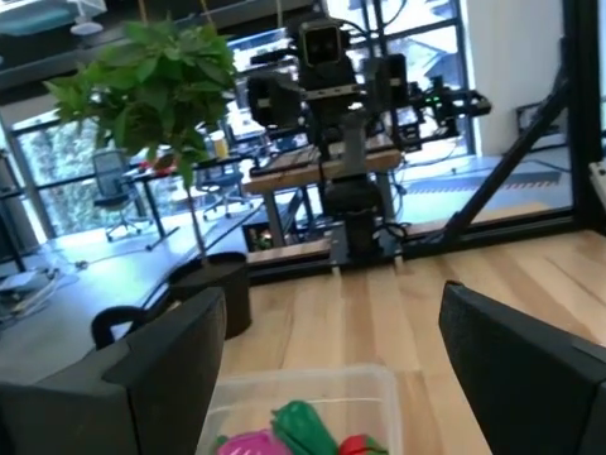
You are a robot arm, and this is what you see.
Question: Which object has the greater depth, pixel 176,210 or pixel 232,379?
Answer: In this photo, of pixel 176,210 and pixel 232,379, the more distant one is pixel 176,210.

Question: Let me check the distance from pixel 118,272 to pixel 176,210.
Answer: Measured in 3D, the distance from pixel 118,272 to pixel 176,210 is 95cm.

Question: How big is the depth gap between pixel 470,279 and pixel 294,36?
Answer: The range offset of pixel 470,279 beyond pixel 294,36 is 8cm.

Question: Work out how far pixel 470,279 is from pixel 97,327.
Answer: The estimated distance from pixel 97,327 to pixel 470,279 is 59cm.

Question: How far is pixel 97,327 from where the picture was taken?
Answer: The estimated depth of pixel 97,327 from the camera is 65cm.

